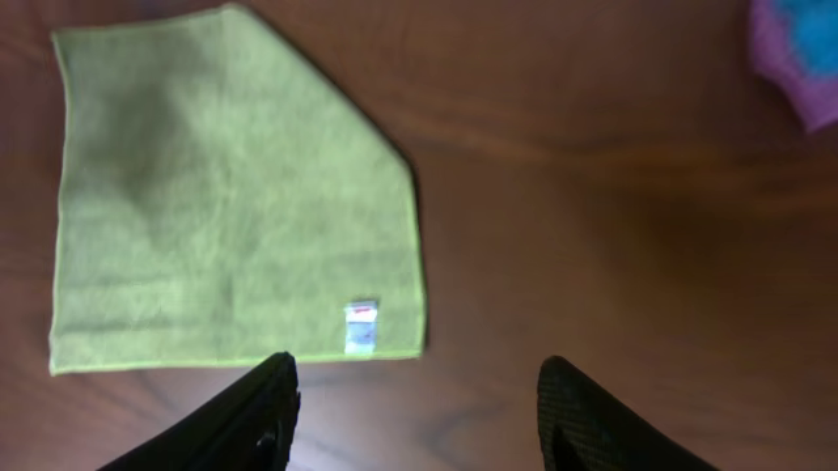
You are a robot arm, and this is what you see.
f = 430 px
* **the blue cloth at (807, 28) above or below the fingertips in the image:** above
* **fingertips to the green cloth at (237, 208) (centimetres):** 29
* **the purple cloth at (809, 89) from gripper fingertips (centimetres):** 38
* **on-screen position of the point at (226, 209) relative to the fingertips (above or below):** above
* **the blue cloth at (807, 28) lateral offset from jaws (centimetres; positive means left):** -28
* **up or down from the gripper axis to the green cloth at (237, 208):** down
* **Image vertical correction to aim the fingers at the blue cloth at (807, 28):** up
